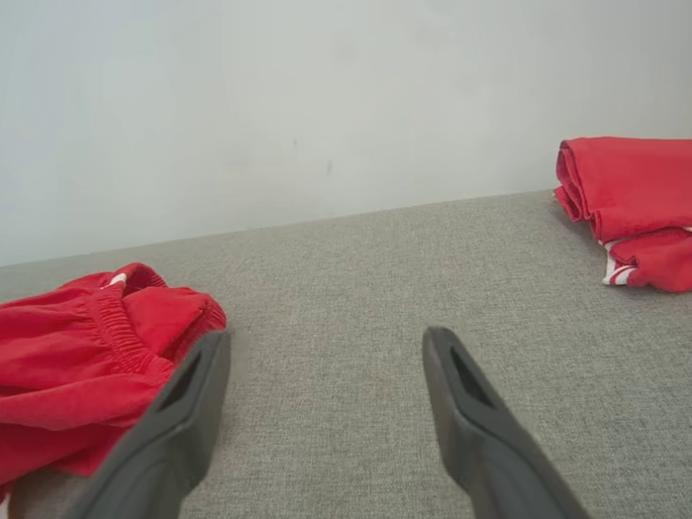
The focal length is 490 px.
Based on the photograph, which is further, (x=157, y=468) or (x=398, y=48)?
(x=398, y=48)

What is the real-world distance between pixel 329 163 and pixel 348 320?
328 millimetres

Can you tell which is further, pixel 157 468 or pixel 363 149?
pixel 363 149

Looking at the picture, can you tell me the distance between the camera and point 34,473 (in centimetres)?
20.9

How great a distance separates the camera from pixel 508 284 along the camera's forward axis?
271mm

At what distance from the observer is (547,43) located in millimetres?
489

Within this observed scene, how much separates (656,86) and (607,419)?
1.415 ft

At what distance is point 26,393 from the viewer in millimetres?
195

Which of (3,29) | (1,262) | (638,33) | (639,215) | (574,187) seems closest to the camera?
(639,215)

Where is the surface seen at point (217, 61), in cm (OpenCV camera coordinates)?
(-13.2, -20.1, 53.2)

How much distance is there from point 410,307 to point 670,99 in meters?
0.41

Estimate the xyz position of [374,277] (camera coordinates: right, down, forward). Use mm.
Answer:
(18, 11, 303)

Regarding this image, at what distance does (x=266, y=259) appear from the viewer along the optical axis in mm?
364

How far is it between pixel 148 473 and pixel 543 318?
21.4cm

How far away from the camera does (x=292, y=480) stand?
0.600 ft

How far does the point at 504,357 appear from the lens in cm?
22.1

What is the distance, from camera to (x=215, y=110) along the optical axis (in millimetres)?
552

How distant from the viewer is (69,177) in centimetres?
60.6

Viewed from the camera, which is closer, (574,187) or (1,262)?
(574,187)

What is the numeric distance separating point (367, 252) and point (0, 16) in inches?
19.34

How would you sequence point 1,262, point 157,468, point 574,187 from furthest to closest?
point 1,262
point 574,187
point 157,468

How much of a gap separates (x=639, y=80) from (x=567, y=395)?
1.374ft

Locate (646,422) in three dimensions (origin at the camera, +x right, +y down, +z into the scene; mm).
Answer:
(116, 62, 178)
